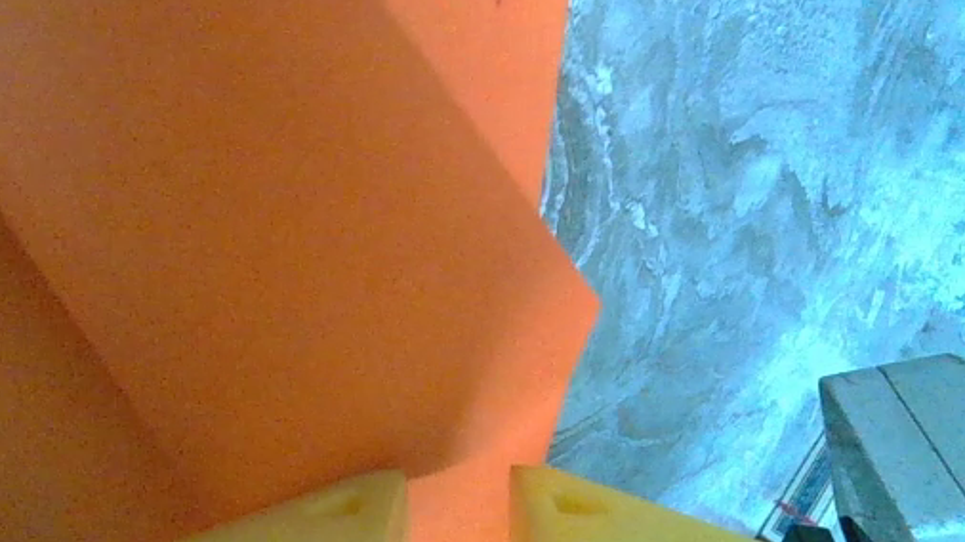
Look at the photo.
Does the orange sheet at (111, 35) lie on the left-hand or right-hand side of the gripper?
Left.
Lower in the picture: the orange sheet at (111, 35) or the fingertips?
The fingertips.
